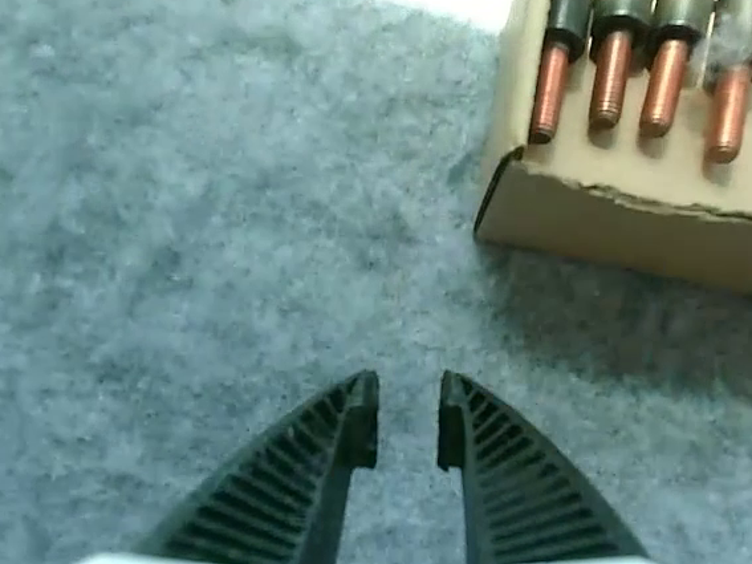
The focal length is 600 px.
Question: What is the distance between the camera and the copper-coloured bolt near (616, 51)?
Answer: 0.182m.

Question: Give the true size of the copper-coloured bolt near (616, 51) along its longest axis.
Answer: 0.031m.

